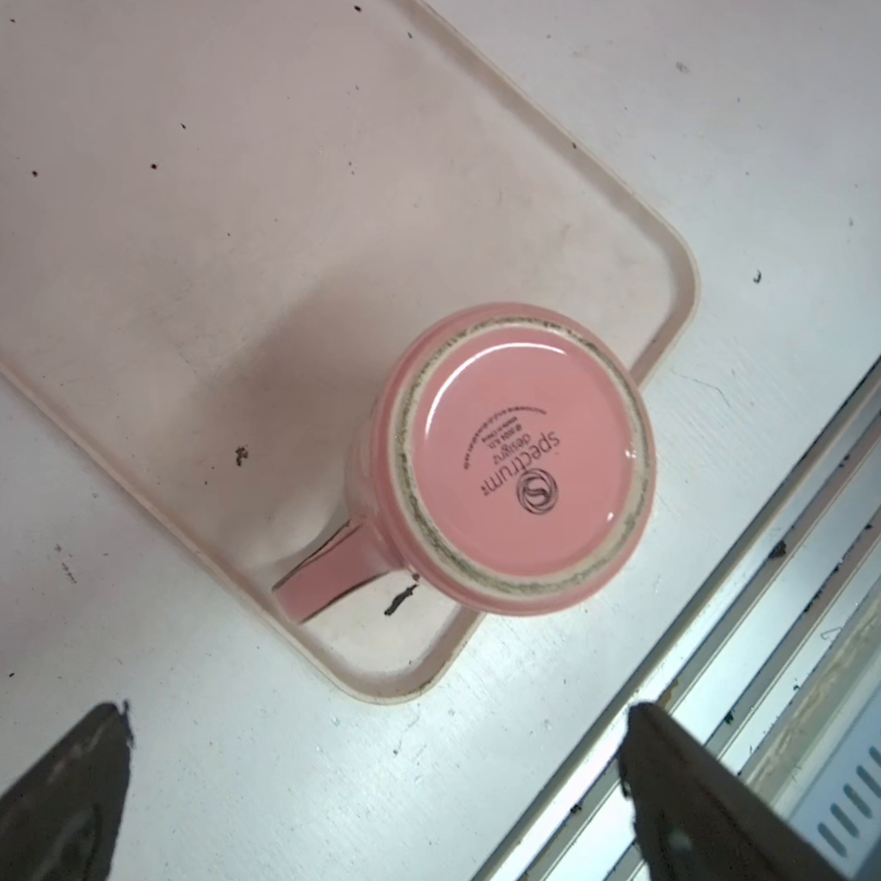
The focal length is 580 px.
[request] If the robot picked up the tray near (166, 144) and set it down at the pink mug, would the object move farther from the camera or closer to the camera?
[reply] closer
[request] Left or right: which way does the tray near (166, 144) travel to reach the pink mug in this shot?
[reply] right
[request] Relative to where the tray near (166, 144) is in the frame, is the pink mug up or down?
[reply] down
